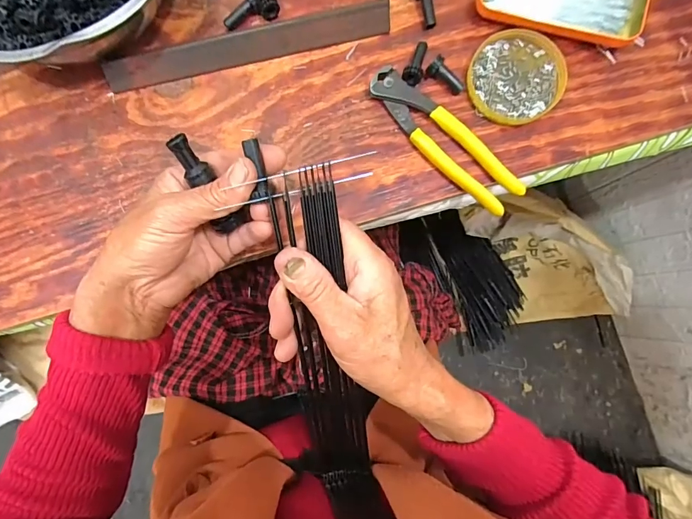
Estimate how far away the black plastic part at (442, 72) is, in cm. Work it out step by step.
Endpoints: (432, 60), (458, 94)
Physical size ≈ 3.9 cm
Size in the image = √((458 − 432)² + (94 − 60)²) = 43 px
Focal length ≈ 400 px
Depth = focal length × physical size / size in the image = 400 × 3.9 / 43 = 36.3 cm
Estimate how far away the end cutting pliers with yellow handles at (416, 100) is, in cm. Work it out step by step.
Endpoints: (382, 68), (522, 195)
Physical size ≈ 16.8 cm
Size in the image = √((522 − 382)² + (195 − 68)²) = 189 px
Depth = focal length × physical size / size in the image = 400 × 16.8 / 189 = 35.6 cm
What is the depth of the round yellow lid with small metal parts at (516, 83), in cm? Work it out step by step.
Endpoints: (465, 77), (568, 77)
Physical size ≈ 9.2 cm
Size in the image = 568 − 465 = 103 px
Depth = focal length × physical size / size in the image = 400 × 9.2 / 103 = 35.7 cm
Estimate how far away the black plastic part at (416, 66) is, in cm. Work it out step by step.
Endpoints: (427, 43), (406, 82)
Physical size ≈ 4.0 cm
Size in the image = √((427 − 406)² + (82 − 43)²) = 44 px
Depth = focal length × physical size / size in the image = 400 × 4.0 / 44 = 36.4 cm
